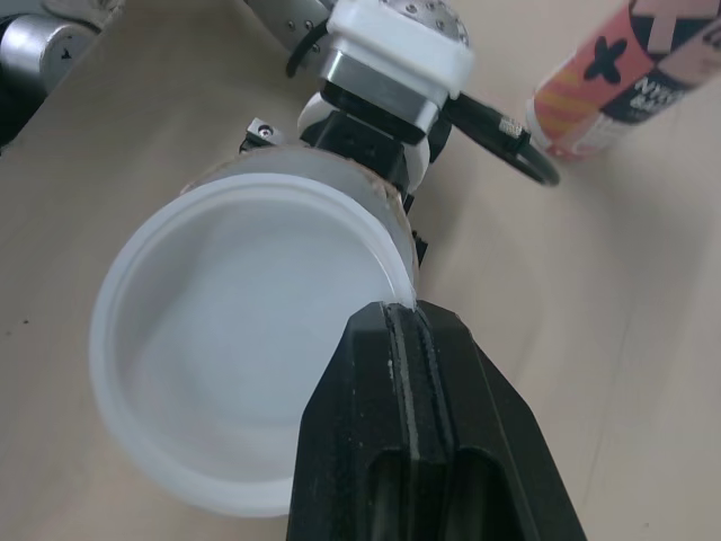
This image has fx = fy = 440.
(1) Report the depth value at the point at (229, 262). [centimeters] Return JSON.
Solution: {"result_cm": 10.7}
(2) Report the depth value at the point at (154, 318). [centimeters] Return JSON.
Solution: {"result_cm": 10.4}
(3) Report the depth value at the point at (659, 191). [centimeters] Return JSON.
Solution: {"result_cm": 33.5}
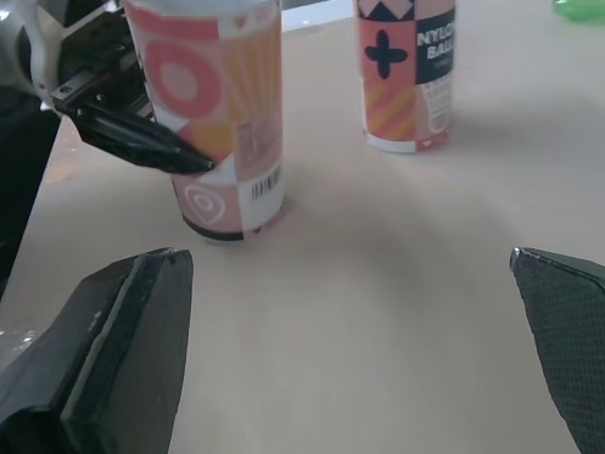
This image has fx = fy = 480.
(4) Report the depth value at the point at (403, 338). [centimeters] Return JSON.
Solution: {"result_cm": 21.6}
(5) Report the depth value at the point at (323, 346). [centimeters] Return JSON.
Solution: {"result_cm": 21.9}
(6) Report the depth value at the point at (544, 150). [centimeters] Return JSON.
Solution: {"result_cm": 32.1}
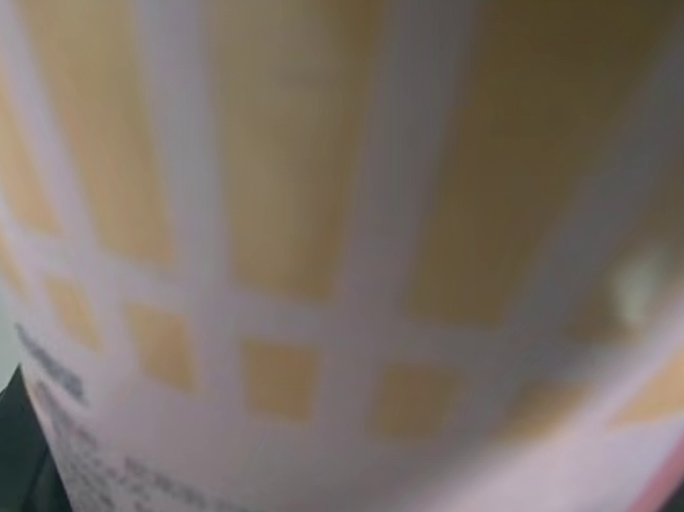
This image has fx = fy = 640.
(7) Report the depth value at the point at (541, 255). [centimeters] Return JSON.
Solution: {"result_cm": 4.6}
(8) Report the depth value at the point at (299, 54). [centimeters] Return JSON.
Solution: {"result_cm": 3.9}
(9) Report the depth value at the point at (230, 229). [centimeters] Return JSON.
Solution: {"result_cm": 4.4}
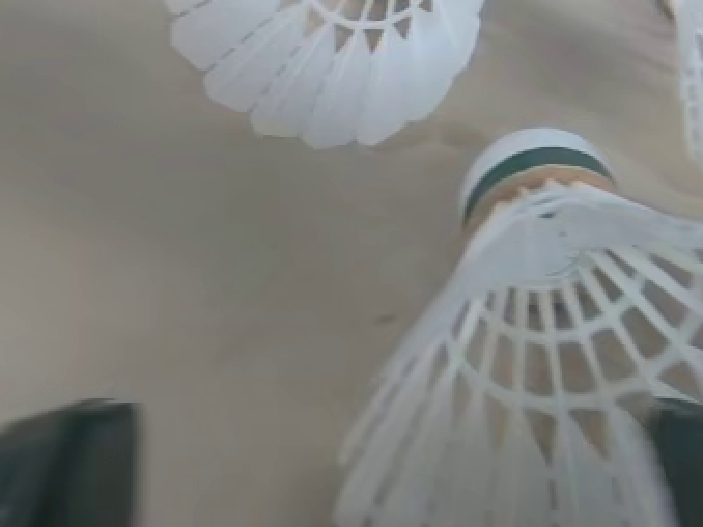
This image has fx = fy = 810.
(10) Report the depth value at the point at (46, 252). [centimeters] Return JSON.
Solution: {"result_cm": 14.2}
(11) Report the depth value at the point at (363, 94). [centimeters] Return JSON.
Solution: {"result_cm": 17.0}
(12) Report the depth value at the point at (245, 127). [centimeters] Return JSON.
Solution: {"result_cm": 16.4}
